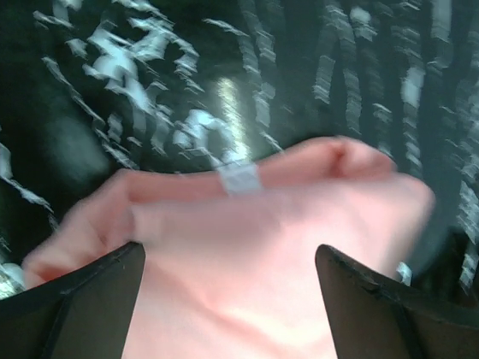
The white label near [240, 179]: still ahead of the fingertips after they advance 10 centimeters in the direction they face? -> No.
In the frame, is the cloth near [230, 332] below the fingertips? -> Yes.
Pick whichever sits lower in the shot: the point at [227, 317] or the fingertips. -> The point at [227, 317] is lower in the shot.
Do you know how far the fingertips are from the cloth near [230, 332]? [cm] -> I'd put it at 5.7 centimeters.
